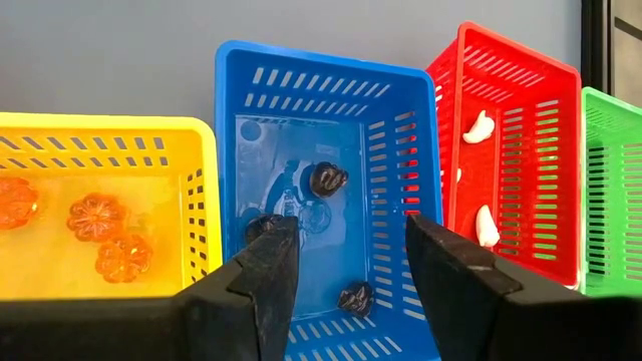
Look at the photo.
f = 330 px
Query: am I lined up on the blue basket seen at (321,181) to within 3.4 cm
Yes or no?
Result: yes
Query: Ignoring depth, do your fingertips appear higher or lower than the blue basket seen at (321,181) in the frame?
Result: lower
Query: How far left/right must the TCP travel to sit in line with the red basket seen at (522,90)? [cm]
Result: 14.3 to the right
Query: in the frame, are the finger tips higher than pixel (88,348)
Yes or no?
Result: yes
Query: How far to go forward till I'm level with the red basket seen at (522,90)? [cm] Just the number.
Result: 15.8
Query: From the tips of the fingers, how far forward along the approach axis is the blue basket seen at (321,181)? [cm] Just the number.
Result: 8.6
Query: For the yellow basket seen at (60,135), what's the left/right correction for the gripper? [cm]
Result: 10.4 to the left
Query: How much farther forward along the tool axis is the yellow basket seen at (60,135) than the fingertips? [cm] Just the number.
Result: 1.9
